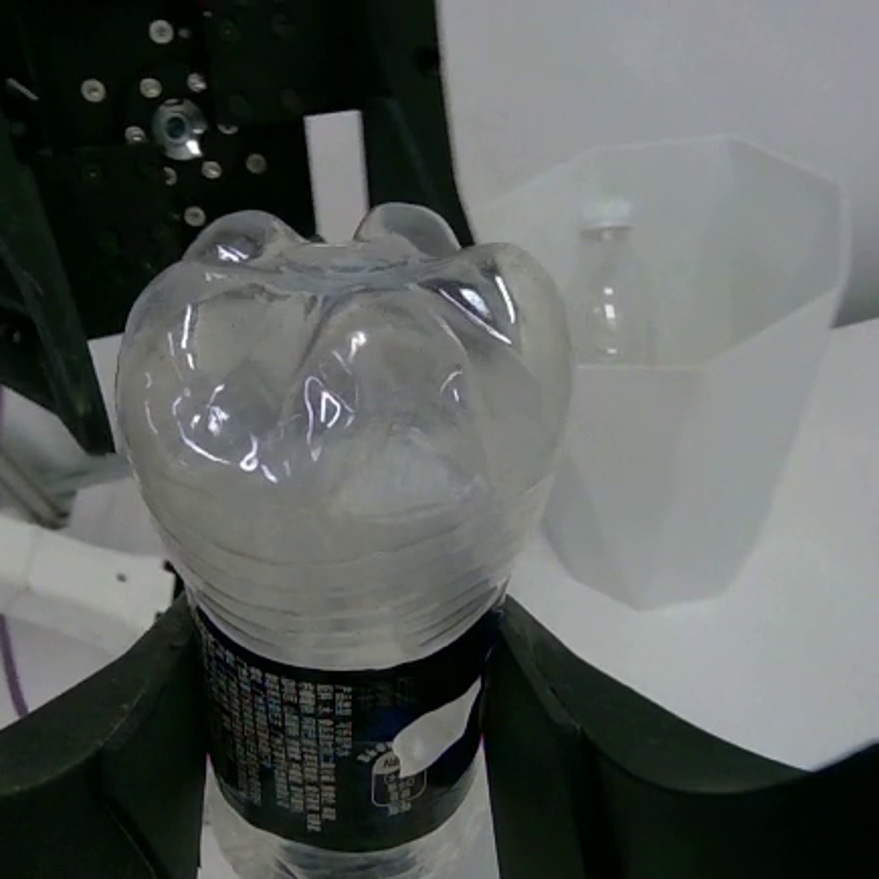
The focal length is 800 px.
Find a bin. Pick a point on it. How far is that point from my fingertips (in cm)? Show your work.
Where the fingertips would meet: at (351, 610), depth ≈ 14.9 cm
Bin: at (696, 465), depth ≈ 45.7 cm
Ahead = object depth - fingertip depth = 45.7 - 14.9 = 30.8 cm
Right of the fingertips ≈ 19.3 cm
Down from the fingertips ≈ -3.8 cm
Total distance = sqrt(ahead^2 + right^2 + down^2) = sqrt(30.8^2 + 19.3^2 + (-3.8)^2) = 36.5 cm
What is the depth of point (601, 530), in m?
0.534
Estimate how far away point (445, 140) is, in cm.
20.1
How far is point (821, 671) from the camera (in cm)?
55.3
